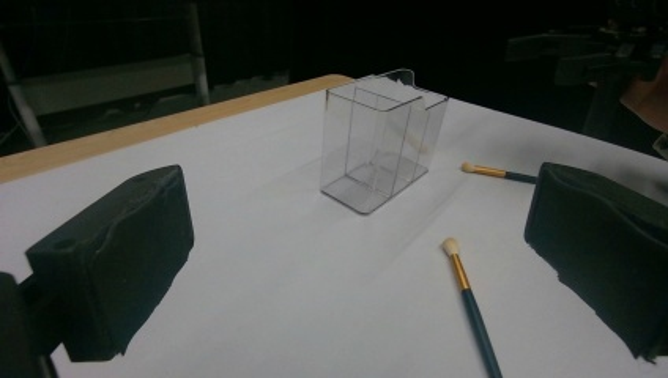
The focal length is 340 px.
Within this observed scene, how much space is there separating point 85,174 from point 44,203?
1.97 inches

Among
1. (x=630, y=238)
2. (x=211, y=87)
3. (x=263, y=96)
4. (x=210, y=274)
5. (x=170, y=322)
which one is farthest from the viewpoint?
(x=211, y=87)

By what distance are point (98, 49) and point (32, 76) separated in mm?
313

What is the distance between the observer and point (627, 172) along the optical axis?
1.406 feet

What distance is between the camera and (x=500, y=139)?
0.49 m

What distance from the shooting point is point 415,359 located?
202 millimetres

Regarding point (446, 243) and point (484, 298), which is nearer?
point (484, 298)

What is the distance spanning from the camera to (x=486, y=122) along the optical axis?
0.54 m

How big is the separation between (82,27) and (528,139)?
1.81 m

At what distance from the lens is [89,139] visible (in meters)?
0.43

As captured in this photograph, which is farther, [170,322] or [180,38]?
[180,38]

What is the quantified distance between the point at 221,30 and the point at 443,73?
5.929 feet

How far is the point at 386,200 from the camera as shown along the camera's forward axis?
1.090 feet

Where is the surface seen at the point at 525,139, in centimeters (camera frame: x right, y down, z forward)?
(27.6, -7.2, 49.2)

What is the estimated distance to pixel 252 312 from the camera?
22.0 centimetres

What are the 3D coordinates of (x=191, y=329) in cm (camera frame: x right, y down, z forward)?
(-8.7, 8.5, 20.7)

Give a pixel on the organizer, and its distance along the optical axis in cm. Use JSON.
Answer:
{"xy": [382, 142], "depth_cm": 27.4}

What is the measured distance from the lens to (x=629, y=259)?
6.5 cm
